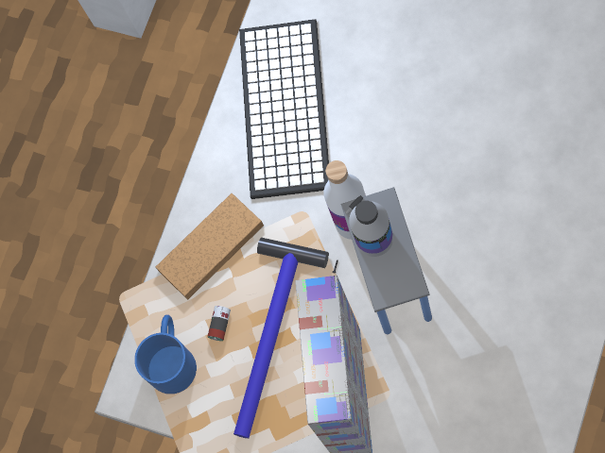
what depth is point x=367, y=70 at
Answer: 2.28 m.
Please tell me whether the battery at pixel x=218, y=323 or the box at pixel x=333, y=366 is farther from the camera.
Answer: The battery.
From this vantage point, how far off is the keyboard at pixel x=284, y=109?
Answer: 2.27 m.
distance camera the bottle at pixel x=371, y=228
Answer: 1.89 m.
